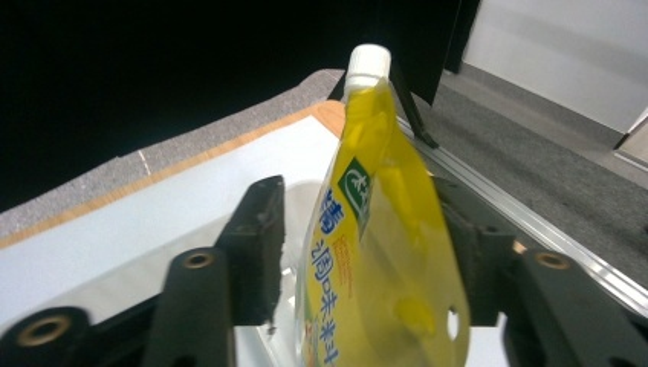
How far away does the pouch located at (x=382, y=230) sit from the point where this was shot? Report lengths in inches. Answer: 3
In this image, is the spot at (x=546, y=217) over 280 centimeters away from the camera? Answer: Nope.
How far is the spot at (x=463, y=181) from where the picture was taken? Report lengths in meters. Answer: 1.22
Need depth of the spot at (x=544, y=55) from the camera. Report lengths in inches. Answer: 53
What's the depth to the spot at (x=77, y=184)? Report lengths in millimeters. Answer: 1260
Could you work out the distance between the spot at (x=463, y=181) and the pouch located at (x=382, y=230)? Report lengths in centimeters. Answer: 124
